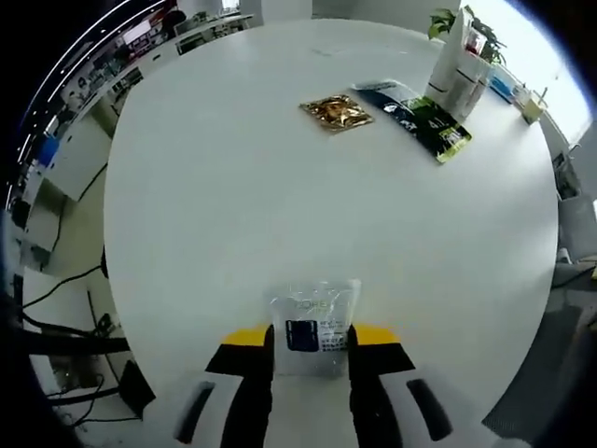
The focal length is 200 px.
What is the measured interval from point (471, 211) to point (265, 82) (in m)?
0.29

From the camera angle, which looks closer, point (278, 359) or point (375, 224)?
point (278, 359)

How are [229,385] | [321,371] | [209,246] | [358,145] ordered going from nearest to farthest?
[229,385], [321,371], [209,246], [358,145]

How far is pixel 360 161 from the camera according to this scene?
15.5 cm

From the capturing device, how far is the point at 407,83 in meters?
0.21

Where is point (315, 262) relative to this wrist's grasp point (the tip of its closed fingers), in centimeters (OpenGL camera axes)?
(0.8, 3.3, -0.4)

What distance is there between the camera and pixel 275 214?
0.14 meters

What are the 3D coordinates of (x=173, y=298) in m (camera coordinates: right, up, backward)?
(-0.100, -0.046, -0.119)

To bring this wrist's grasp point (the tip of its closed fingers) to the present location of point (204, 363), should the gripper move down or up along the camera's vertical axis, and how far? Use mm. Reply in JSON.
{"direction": "down", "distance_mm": 39}

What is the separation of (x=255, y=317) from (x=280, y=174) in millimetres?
108

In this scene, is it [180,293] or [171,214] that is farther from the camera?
[171,214]

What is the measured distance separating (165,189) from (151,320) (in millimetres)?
120

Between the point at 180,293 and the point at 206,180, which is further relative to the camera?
the point at 206,180

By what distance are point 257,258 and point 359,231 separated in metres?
0.07

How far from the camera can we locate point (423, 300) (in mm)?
119

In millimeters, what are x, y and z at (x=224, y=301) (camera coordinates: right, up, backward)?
(-56, -44, -119)

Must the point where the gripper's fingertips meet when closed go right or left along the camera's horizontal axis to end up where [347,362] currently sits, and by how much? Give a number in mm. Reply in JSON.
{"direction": "right", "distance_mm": 27}

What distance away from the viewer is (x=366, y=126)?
0.562 ft

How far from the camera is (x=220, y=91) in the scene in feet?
0.67

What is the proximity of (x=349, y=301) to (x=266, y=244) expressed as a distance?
0.07 meters

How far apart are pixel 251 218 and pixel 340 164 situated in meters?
0.08

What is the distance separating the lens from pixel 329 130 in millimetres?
168

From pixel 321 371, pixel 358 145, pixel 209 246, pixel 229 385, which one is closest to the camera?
pixel 229 385

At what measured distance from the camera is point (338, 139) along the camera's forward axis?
0.16 metres

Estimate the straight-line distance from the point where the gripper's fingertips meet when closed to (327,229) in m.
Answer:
0.06

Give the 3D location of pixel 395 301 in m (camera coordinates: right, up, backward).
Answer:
(0.059, -0.044, -0.119)

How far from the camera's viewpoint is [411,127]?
17.2 cm
